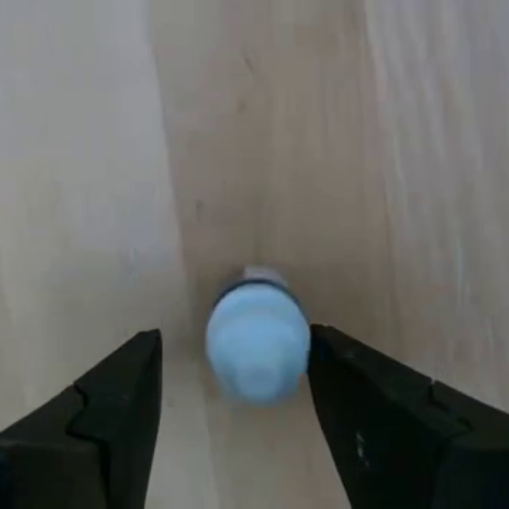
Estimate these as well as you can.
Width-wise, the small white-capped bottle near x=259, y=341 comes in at 1.9 centimetres.
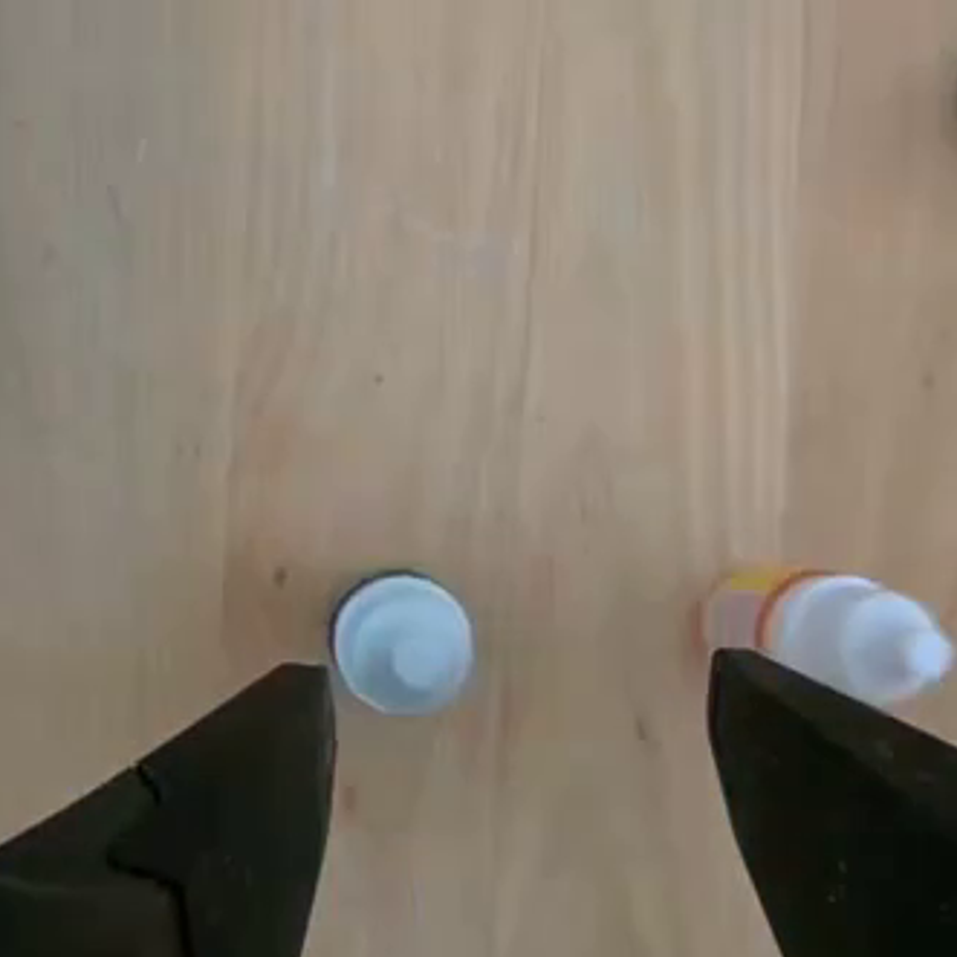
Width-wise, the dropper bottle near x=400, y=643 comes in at 2.1 centimetres.
